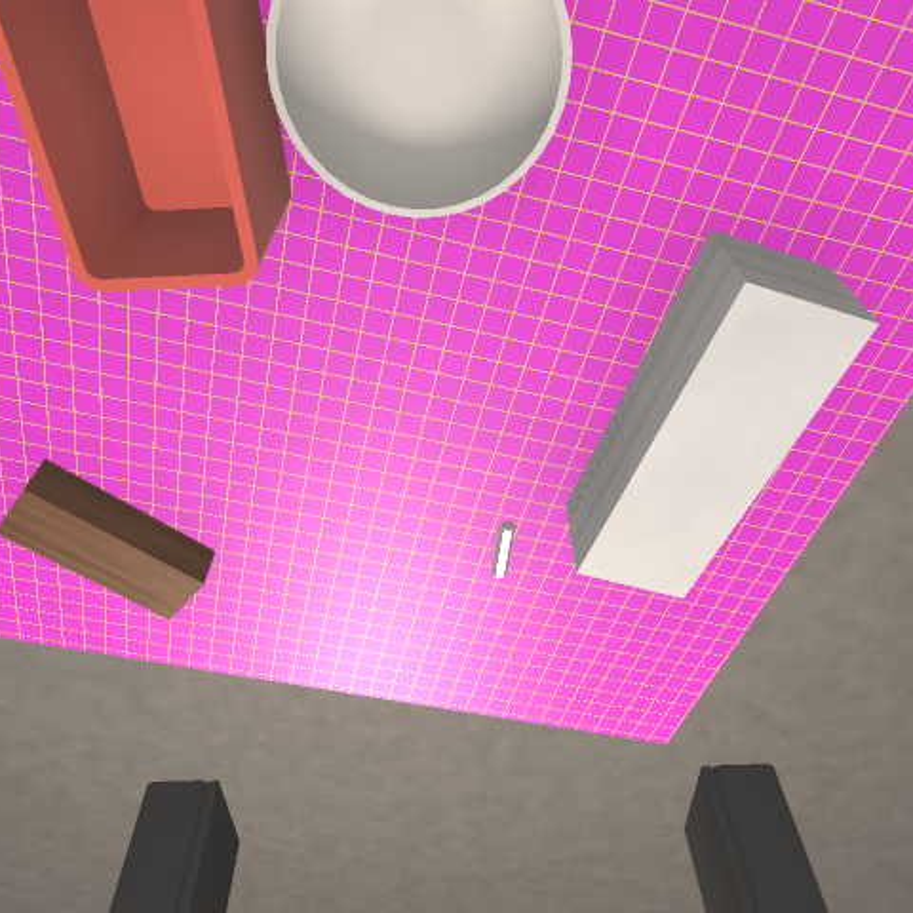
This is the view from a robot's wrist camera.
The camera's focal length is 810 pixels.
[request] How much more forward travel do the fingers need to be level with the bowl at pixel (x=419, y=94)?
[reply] roughly 9.3 inches
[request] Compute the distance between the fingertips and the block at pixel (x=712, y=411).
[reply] roughly 8.8 inches
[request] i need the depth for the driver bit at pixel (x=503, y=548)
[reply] roughly 16.3 inches
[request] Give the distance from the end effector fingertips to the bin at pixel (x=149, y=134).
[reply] roughly 10.5 inches
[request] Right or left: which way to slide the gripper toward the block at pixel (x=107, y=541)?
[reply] left
